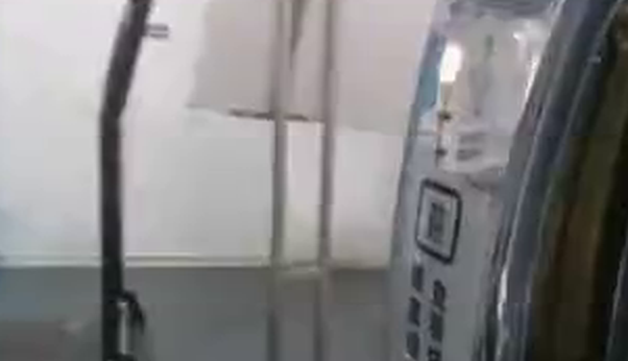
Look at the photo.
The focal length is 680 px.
the spot at pixel (186,332) depth (from camera)	6.8 feet
the spot at pixel (28,117) depth (from camera)	9.7 feet
the spot at pixel (178,76) depth (from camera)	10.3 feet
the spot at pixel (334,67) depth (from camera)	4.7 feet
the spot at pixel (274,349) depth (from camera)	4.6 feet
the spot at pixel (263,67) depth (from camera)	4.6 feet
the spot at pixel (69,278) camera range	9.0 feet
distance from the spot at pixel (334,67) to the spot at pixel (274,349)	2.0 feet
